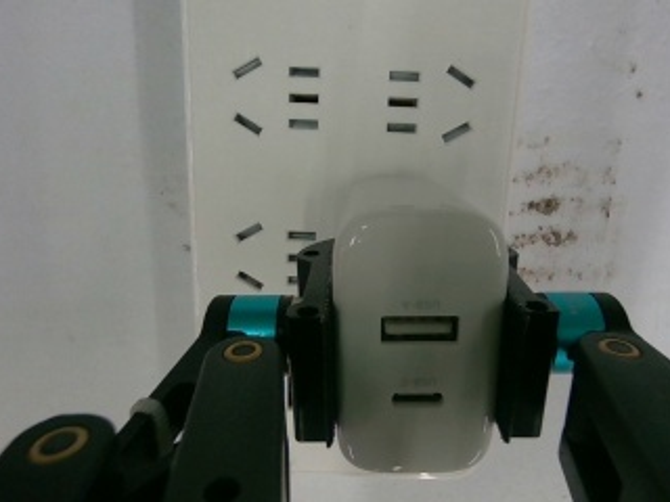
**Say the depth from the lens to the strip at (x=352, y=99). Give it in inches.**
Roughly 5 inches from the viewpoint.

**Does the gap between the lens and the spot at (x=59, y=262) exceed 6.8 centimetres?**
Yes

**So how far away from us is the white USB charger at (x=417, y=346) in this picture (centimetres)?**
The camera is 8 centimetres from the white USB charger at (x=417, y=346).

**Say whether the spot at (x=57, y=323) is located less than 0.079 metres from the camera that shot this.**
No

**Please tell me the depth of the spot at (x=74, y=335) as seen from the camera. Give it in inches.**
It's roughly 6 inches from the lens.

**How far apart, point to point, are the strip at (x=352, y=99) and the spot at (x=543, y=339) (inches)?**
roughly 3 inches

